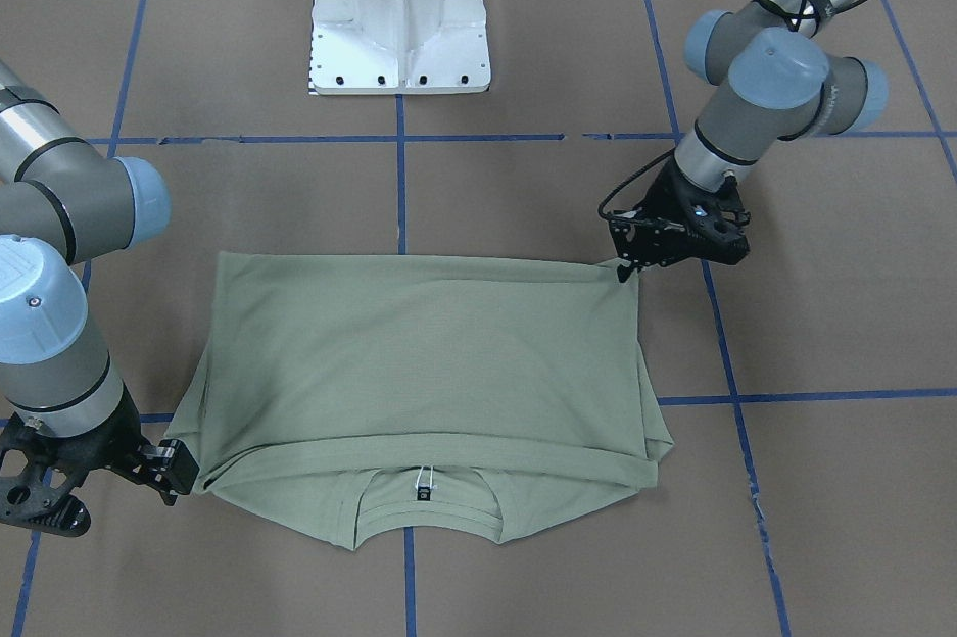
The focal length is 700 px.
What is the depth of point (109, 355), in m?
0.531
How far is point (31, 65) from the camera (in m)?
1.025
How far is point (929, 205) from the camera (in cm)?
100.1
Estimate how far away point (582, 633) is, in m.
0.745
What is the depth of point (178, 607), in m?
0.734
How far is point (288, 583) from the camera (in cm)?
75.2
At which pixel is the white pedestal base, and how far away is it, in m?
(387, 17), 0.976 m
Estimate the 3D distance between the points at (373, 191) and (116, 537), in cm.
52.2
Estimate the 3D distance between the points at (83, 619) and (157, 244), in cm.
44.7
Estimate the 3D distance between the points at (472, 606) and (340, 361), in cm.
31.1
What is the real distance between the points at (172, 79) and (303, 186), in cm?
27.0
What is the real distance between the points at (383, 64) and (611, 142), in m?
0.350
